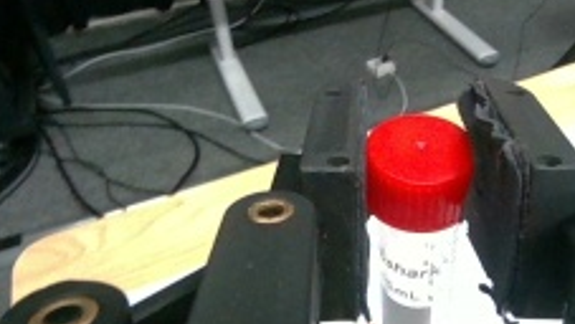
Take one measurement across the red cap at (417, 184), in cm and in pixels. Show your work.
Actual size ≈ 2.0 cm
Opposite edges: (415, 231), (422, 115)
Size in the image = √((422 − 415)² + (231 − 115)²) = 116 px
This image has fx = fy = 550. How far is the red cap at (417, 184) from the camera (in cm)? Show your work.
Depth = focal length × actual size ÷ size in the image = 550 × 2.0 ÷ 116 = 9.5 cm
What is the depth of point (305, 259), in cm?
6.2
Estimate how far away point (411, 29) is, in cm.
190.6
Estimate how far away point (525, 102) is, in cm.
9.0
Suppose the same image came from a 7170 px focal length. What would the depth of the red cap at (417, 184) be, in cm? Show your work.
Depth = focal length × actual size ÷ size in the image = 7170 × 2.0 ÷ 116 = 123.6 cm
